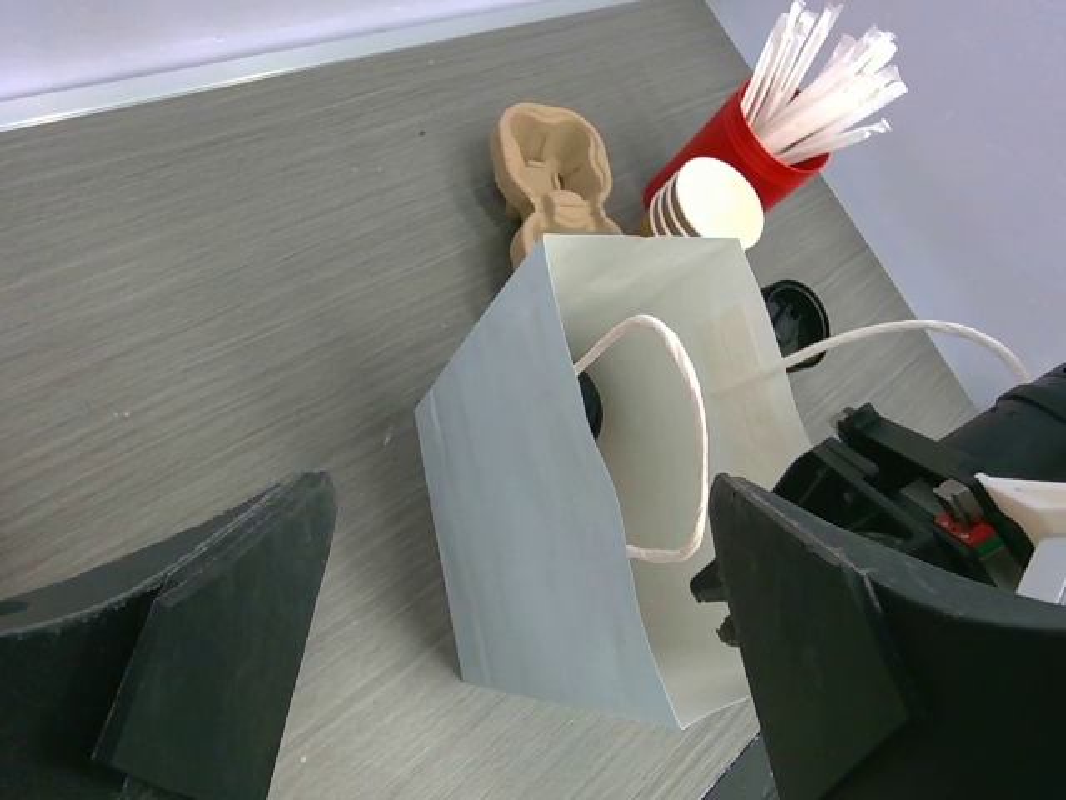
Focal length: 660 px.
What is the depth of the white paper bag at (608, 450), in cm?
33.2
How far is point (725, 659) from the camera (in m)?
0.318
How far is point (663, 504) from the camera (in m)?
0.413
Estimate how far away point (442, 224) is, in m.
0.586
